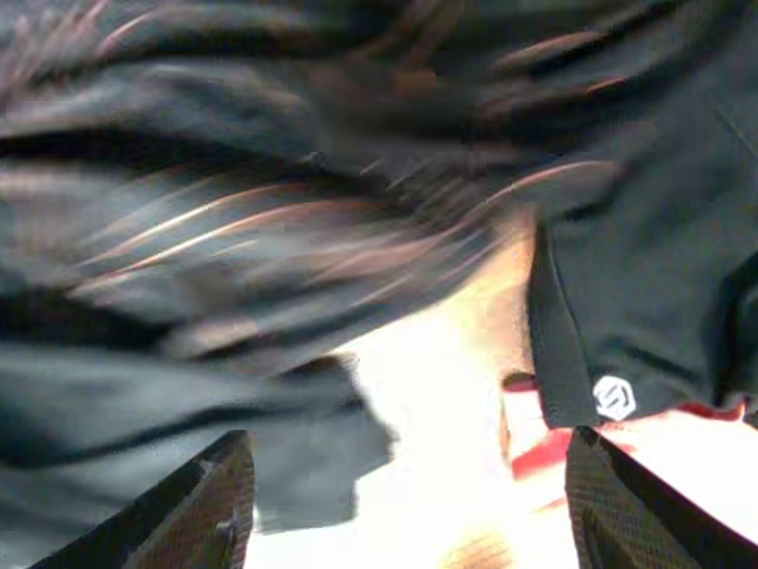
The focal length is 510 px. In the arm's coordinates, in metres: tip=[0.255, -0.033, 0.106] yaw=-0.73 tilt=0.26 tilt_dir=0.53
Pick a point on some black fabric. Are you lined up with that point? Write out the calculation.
Black fabric: pixel (720, 285)
Spot straight below the gripper: (383, 316)
Offset right in the image ≈ 0.128 m
Offset up in the image ≈ 0.016 m
Image right, in the arm's axes = (cos(yaw), sin(yaw)) = (cos(-0.73), sin(-0.73)) = (0.745, -0.667)
Image up, in the arm's axes = (-sin(yaw), cos(yaw)) = (0.667, 0.745)
Move = offset right * image right + offset up * image up = 0.128 * (0.745, -0.667) + 0.016 * (0.667, 0.745) = (0.106, -0.073) m
Goal = tip + move = (0.255, -0.033) + (0.106, -0.073) = (0.361, -0.106) m
Distance to move = sqrt(0.106^2 + (-0.073)^2) = 0.129 m
Lined up (within 0.02 m)? 0.129 >= 0.02, so no
